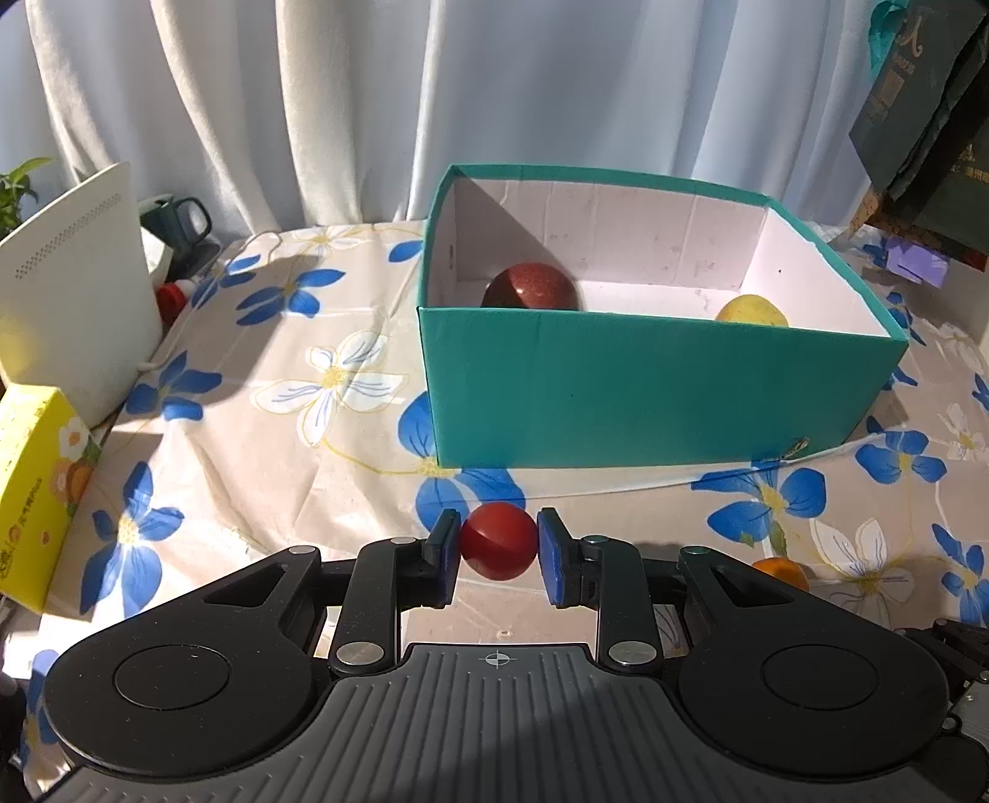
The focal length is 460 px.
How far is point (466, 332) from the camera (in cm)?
19.1
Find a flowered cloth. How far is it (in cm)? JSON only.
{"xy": [279, 425], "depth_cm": 28.3}
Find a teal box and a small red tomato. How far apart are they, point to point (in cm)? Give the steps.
Teal box: at (636, 377), depth ≈ 20.8 cm
Small red tomato: at (499, 539), depth ≈ 12.6 cm
Offset in the image plane ≈ 8.2 cm
Depth offset = 20.8 - 12.6 = 8.2 cm
Distance = √(offset in the image plane² + depth offset²) = √(8.2² + 8.2²) = 11.6 cm
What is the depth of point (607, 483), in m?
0.256
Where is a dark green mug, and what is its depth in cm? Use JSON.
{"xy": [162, 218], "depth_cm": 38.6}
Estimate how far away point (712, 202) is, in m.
0.339
